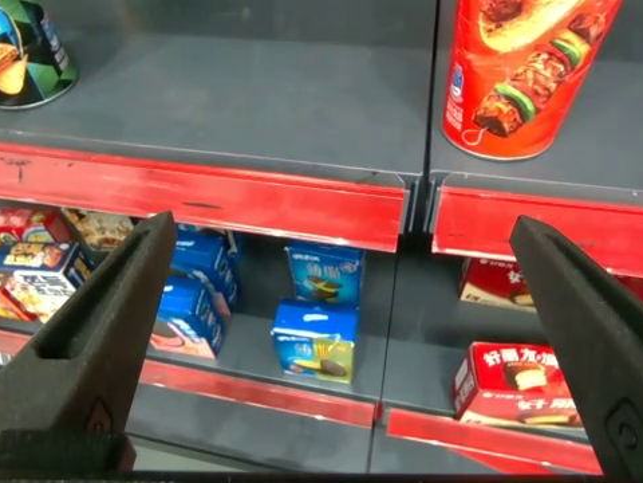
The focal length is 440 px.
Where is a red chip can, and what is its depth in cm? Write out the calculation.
Pixel: (527, 40)
Edge pixels: (451, 67), (581, 83)
Apparent size = √((581 - 451)² + (83 - 67)²) = 131 px
Actual size ≈ 6.5 cm
Depth = focal length × actual size / apparent size = 440 × 6.5 / 131 = 21.8 cm
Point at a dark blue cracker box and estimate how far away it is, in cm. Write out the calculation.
Pixel: (327, 267)
Edge pixels: (291, 269), (361, 278)
Apparent size = √((361 - 291)² + (278 - 269)²) = 71 px
Actual size ≈ 9.7 cm
Depth = focal length × actual size / apparent size = 440 × 9.7 / 71 = 60.1 cm
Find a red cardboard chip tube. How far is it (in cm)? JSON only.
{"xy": [512, 391], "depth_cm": 47.8}
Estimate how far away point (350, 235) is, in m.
0.274
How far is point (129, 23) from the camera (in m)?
0.397
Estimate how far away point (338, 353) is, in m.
0.531
